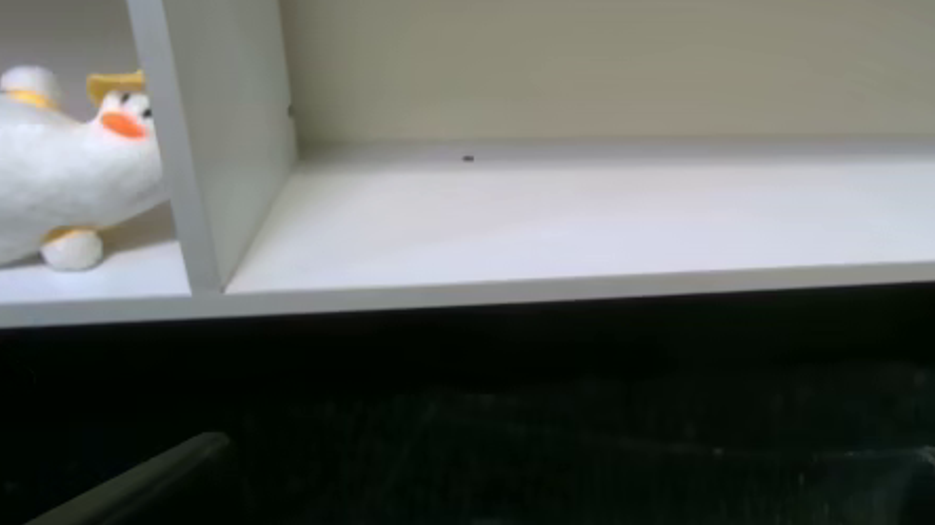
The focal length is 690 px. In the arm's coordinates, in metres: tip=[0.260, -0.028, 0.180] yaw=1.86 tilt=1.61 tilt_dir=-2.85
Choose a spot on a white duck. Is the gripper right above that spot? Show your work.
White duck: at (17, 171)
Spot straight below the gripper: below the image
Gap right in the image ≈ -0.232 m
Gap up in the image ≈ 0.185 m
Image right, in the arm's axes = (cos(yaw), sin(yaw)) = (cos(1.86), sin(1.86)) = (-0.285, 0.958)
Image up, in the arm's axes = (-sin(yaw), cos(yaw)) = (-0.958, -0.285)
Move = gap right · image right + gap up · image up = -0.232 · (-0.285, 0.958) + 0.185 · (-0.958, -0.285) = (-0.111, -0.275) m
Goal = tip + move = (0.260, -0.028) + (-0.111, -0.275) = (0.149, -0.303) m
Length of the move = √((-0.111)² + (-0.275)²) = 0.297 m
Lined up (within 0.02 m)? 0.297 ≥ 0.02, so no
